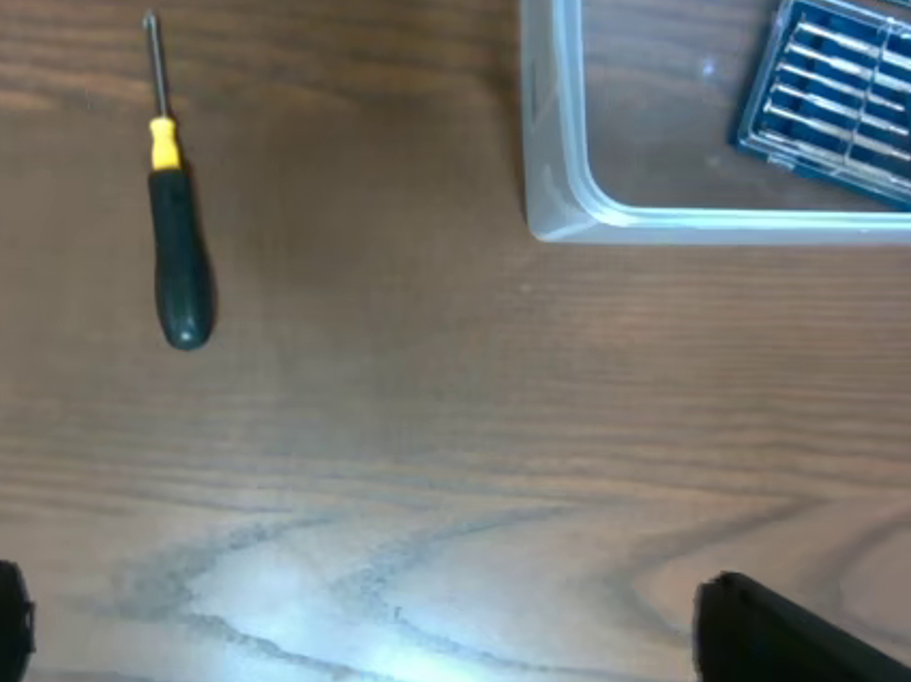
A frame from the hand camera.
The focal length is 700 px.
- delta to the container at (644, 39) (gripper frame): Right by 13 centimeters, up by 6 centimeters, forward by 28 centimeters
